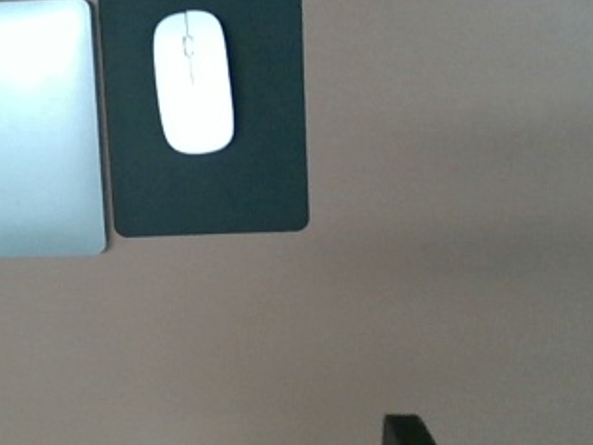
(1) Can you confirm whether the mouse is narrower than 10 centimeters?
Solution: Yes.
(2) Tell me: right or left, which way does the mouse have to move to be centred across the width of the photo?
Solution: Right.
